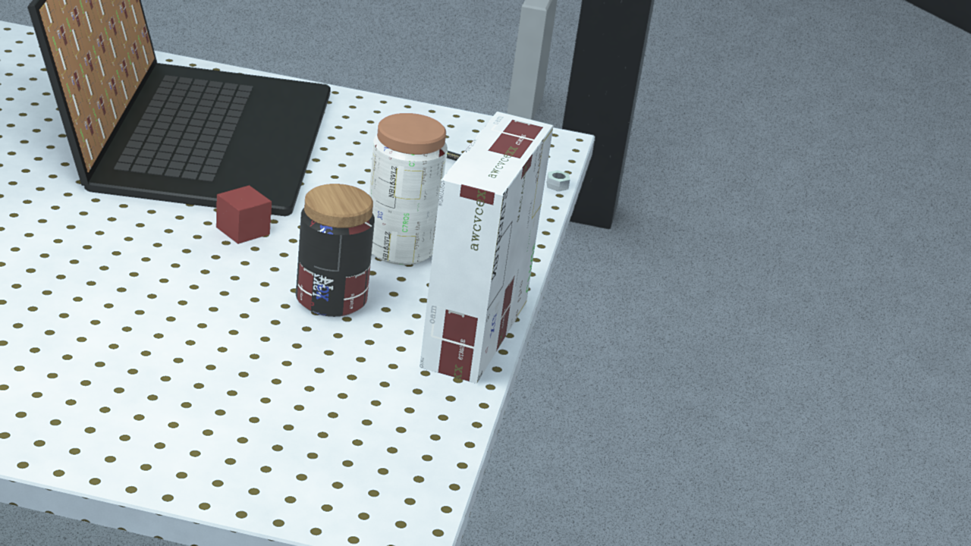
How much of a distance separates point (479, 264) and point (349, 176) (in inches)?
17.32

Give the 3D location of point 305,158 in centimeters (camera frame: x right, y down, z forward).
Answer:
(-21.0, -13.3, 186.0)

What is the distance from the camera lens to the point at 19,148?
182.6cm

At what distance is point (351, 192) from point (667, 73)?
2.441 metres

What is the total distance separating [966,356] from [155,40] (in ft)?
6.447

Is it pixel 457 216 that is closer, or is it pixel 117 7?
pixel 457 216

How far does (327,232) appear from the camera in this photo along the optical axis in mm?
1543

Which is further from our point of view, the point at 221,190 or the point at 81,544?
the point at 81,544

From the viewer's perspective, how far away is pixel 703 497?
8.120 feet

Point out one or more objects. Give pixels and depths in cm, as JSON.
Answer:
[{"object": "laptop", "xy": [170, 113], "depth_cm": 191.9}]

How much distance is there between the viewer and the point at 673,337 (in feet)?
9.406

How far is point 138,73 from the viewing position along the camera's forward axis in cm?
196.1

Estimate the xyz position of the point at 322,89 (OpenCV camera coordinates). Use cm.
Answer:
(-20.7, -23.3, 203.0)

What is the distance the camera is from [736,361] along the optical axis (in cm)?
282.4

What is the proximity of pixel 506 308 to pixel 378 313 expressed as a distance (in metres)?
0.137

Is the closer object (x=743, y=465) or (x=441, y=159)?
(x=441, y=159)

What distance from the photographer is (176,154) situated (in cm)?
183.0

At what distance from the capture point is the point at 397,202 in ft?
5.435
